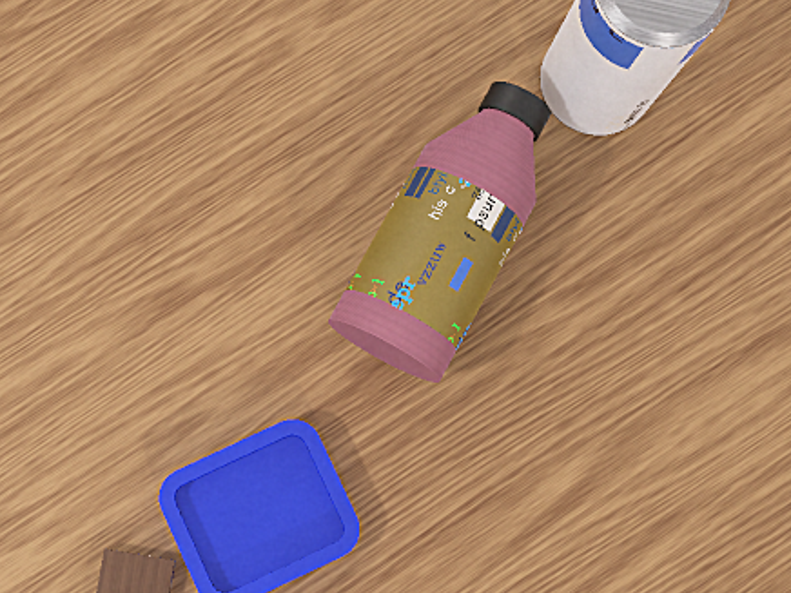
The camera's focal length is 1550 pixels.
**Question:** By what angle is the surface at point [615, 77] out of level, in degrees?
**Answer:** roughly 90 degrees

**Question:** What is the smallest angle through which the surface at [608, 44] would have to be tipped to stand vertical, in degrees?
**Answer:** roughly 0 degrees

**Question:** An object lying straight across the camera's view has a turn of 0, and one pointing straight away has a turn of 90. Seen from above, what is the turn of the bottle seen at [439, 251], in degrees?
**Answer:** roughly 62 degrees

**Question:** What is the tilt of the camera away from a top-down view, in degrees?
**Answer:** roughly 11 degrees

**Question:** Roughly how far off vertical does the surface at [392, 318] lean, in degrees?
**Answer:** roughly 83 degrees

